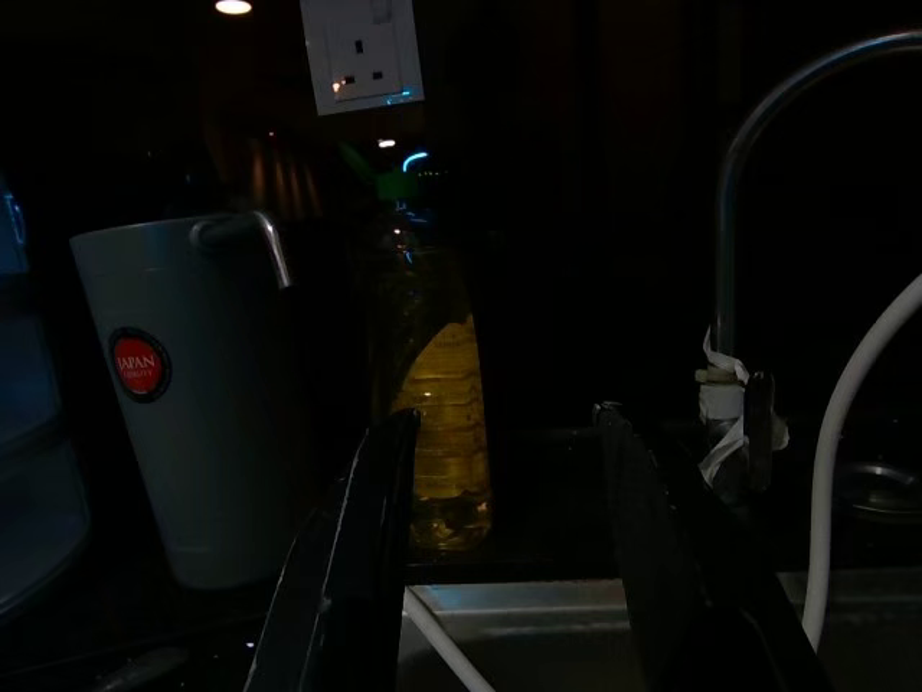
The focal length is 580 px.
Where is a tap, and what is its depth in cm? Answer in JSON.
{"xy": [726, 231], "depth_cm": 36.4}
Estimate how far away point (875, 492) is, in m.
0.397
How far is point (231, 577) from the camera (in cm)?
37.4
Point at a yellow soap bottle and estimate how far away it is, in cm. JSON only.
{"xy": [438, 417], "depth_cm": 40.7}
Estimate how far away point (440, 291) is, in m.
0.380
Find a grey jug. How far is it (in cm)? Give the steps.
Pixel: (189, 417)
Edges: (168, 221), (275, 572)
Span in the image = √((275 − 168)² + (572 − 221)²) = 367 px
Physical span ≈ 23.5 cm
Depth = focal length × physical span / span in the image = 580 × 23.5 / 367 = 37.1 cm
